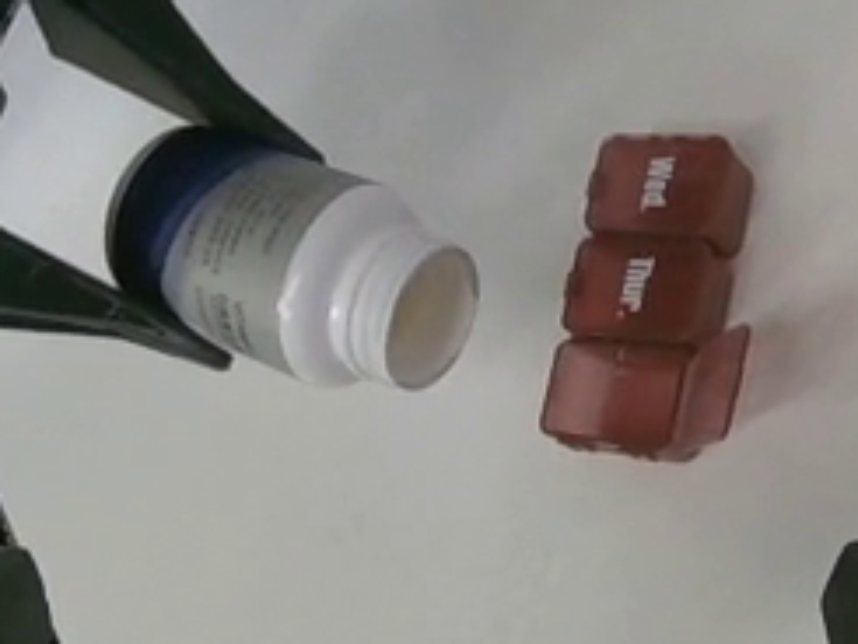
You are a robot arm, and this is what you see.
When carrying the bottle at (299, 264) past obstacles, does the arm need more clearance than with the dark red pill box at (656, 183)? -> yes
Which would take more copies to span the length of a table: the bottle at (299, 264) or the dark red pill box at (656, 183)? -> the dark red pill box
